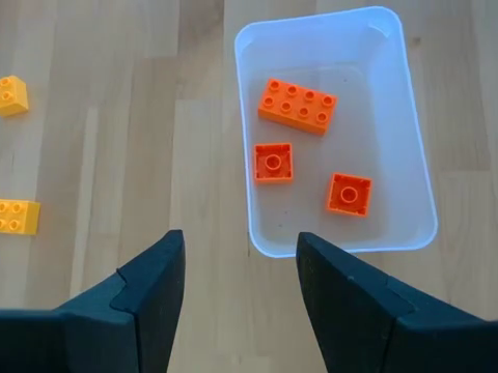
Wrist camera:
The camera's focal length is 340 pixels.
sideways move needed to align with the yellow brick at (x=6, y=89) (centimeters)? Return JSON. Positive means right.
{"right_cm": -22.4}
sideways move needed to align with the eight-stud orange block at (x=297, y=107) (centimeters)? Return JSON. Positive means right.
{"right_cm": 6.7}
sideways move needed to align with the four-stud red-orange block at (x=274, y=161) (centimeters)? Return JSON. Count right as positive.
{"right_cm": 4.6}
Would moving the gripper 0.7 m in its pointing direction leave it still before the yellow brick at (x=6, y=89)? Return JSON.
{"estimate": false}
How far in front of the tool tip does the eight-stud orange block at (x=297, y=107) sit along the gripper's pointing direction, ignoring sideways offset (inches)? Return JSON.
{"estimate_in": 8.4}
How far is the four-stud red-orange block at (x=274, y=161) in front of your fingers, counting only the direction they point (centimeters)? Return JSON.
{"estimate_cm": 19.7}
